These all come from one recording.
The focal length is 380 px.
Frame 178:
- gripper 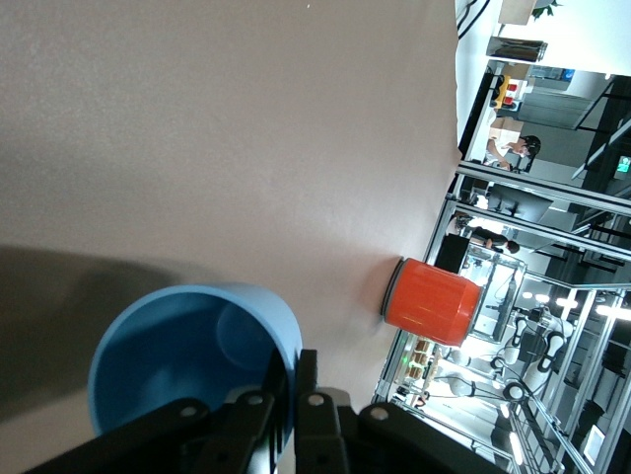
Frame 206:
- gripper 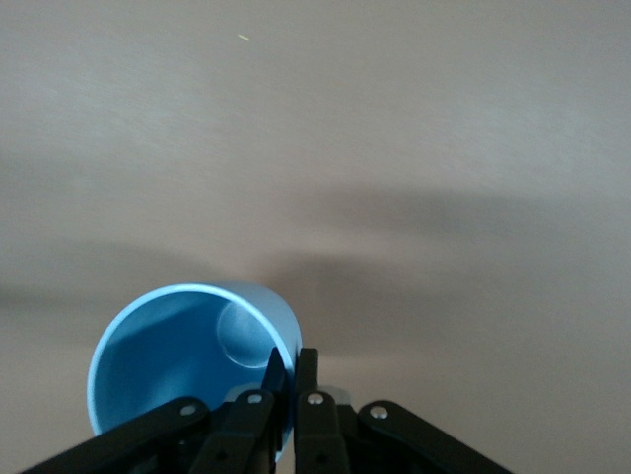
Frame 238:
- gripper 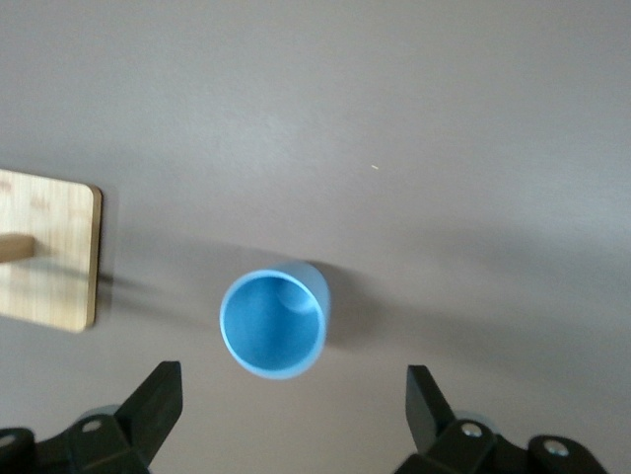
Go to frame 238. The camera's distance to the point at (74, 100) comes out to 386 millimeters.
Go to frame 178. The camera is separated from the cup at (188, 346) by 207 millimeters.
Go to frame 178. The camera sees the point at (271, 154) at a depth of 288 millimeters.
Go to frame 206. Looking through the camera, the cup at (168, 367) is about 183 millimeters away.
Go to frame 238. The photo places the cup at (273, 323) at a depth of 350 millimeters.
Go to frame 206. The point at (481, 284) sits 296 millimeters from the camera.
